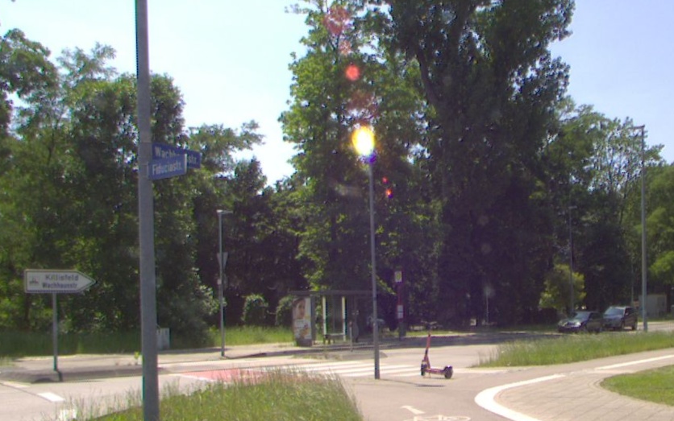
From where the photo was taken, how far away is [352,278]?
44386 millimetres

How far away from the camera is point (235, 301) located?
53.5 meters

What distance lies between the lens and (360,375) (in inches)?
760

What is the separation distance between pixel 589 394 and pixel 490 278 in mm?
46217

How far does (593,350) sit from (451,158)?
93.4 feet

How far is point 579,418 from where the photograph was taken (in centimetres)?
954

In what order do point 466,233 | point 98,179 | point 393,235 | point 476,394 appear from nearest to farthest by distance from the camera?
point 476,394
point 98,179
point 393,235
point 466,233

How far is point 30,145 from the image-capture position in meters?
41.1

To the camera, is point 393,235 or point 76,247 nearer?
point 76,247

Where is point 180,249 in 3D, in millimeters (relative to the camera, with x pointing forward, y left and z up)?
(38923, 7344, -1897)

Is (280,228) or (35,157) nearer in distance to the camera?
(35,157)

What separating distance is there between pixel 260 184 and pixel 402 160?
13.5m

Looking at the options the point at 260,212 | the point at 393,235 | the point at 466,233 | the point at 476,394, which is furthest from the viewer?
the point at 260,212

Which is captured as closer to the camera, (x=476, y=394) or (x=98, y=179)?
(x=476, y=394)

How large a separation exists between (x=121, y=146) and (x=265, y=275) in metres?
20.9

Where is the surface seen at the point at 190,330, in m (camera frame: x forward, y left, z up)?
(35.04, 6.30, -5.08)

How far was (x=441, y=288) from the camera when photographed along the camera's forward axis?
167ft

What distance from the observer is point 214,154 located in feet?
185

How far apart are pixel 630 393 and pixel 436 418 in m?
3.63

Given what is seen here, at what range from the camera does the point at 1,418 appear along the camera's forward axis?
11.8m

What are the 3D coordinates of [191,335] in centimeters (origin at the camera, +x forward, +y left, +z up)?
(3507, 631, -530)

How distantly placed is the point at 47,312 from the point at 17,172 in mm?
6998

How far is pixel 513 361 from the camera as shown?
20.4m
